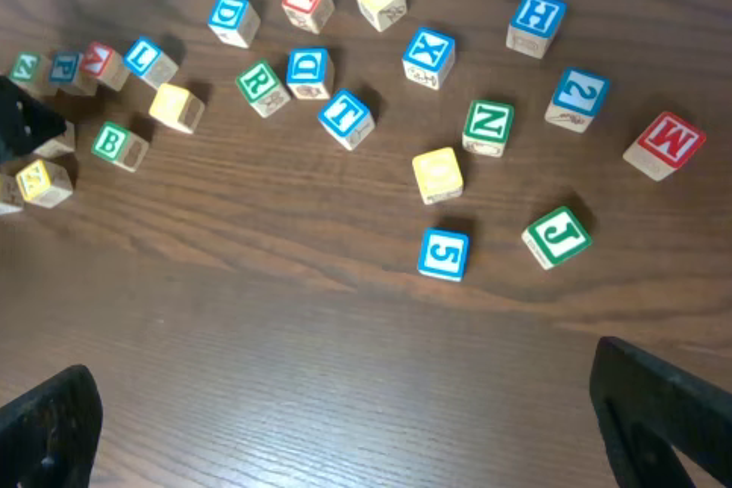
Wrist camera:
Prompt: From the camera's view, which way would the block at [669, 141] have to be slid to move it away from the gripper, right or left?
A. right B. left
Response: A. right

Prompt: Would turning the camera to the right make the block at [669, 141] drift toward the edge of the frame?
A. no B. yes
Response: A. no

